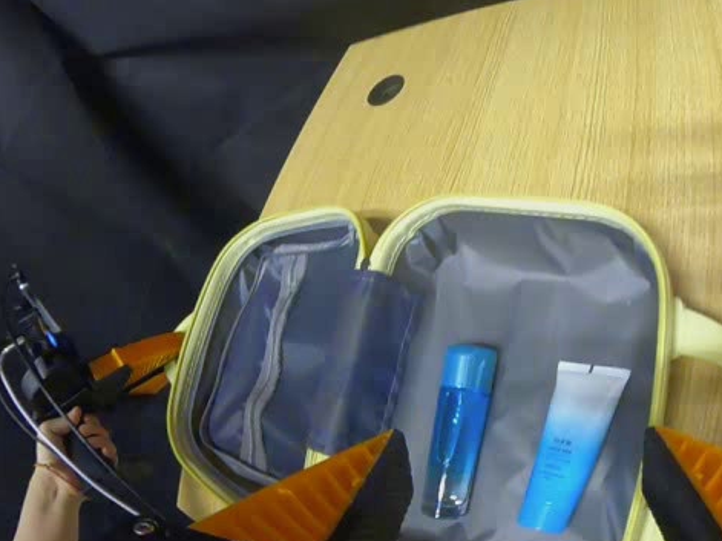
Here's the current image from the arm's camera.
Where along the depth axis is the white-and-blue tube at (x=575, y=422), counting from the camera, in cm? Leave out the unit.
24.0
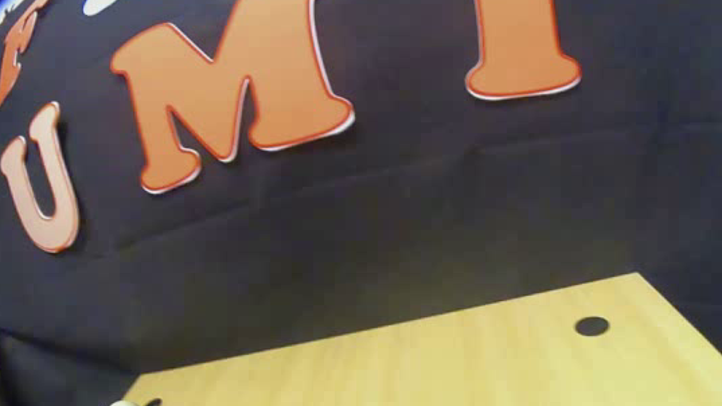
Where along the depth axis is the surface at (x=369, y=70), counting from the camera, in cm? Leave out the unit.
57.2
